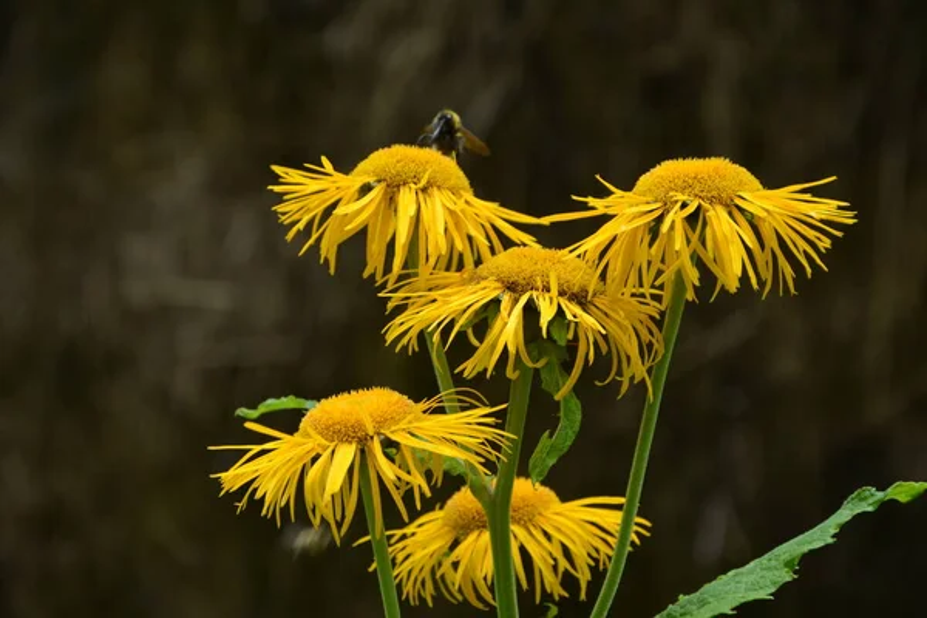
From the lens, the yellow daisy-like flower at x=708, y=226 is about 41.2 cm away.
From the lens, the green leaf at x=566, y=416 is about 44.2 cm away.
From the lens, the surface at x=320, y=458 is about 41.5 cm away.
